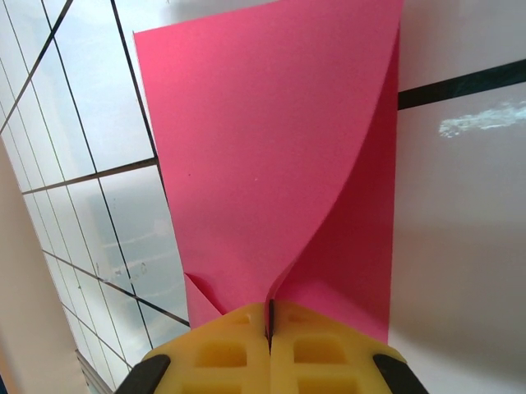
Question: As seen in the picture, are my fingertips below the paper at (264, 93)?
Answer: Yes.

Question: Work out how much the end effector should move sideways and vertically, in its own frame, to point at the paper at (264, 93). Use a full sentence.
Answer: To line the gripper up with the paper at (264, 93) in its own frame, it should move 0.2 cm left and 5.8 cm up.

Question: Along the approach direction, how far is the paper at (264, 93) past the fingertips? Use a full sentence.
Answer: Ignoring sideways offset, the paper at (264, 93) is ahead of the fingertips along the approach axis by 3.3 cm.

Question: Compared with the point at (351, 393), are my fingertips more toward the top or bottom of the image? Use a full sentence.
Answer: The fingertips are nearer the top of the image than the point at (351, 393).

